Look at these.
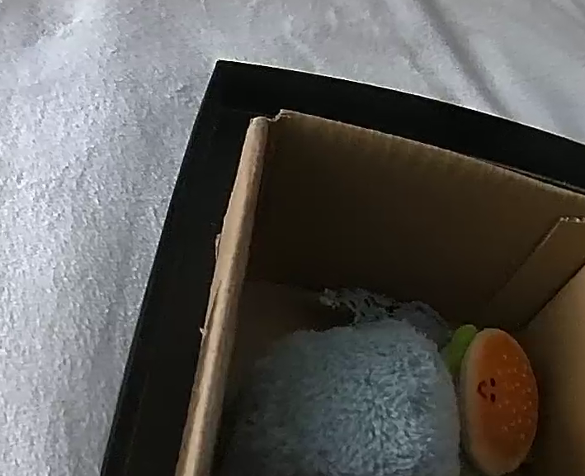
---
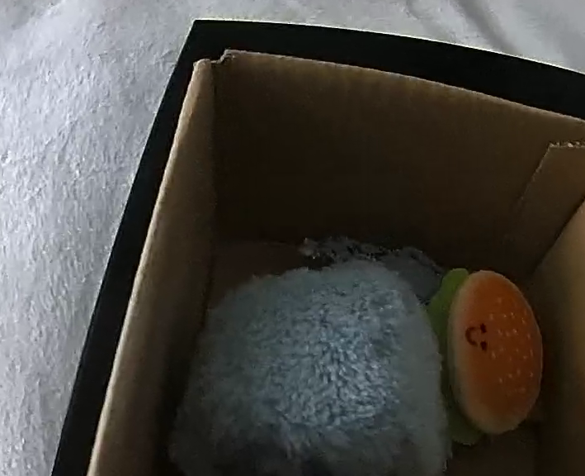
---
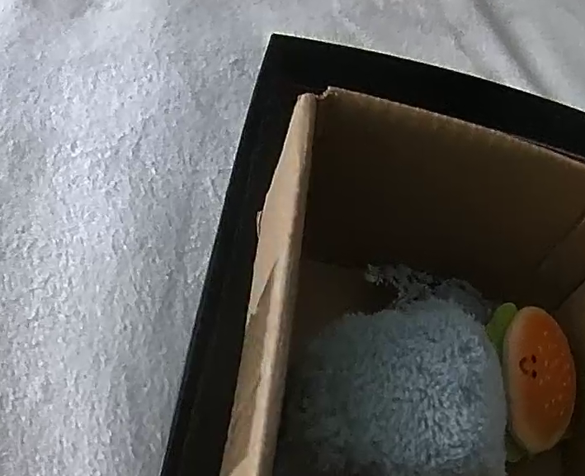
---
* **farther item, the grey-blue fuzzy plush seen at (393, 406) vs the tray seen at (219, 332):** tray
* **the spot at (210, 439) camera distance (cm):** 20
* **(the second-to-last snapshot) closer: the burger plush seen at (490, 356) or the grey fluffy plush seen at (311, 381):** grey fluffy plush
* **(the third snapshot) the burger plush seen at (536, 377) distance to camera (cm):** 21
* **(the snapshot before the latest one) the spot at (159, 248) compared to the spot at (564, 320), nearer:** spot at (159, 248)
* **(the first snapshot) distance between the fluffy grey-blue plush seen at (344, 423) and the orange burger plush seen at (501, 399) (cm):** 9
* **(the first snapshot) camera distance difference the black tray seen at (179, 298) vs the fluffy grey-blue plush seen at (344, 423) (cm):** 9
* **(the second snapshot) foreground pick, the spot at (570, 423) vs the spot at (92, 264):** spot at (570, 423)
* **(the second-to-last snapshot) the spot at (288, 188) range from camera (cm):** 22
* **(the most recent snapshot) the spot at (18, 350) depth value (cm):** 23
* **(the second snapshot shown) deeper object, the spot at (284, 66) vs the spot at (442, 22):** spot at (442, 22)
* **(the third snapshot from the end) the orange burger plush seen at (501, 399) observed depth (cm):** 21
